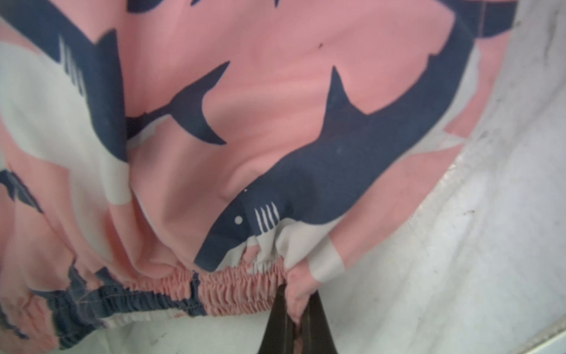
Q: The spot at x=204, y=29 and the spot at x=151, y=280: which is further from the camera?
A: The spot at x=151, y=280.
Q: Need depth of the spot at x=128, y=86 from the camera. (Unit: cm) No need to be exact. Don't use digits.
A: Eight centimetres.
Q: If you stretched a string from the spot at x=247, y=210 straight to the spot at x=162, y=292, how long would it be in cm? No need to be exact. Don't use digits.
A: Six centimetres.
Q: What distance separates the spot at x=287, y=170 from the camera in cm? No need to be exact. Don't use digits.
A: Eight centimetres.
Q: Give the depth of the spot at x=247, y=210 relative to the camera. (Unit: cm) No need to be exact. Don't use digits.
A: Nine centimetres.
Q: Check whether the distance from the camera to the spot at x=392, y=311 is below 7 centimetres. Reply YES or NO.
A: NO.
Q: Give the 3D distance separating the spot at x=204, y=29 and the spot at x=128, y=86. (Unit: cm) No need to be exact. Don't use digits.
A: Four centimetres.
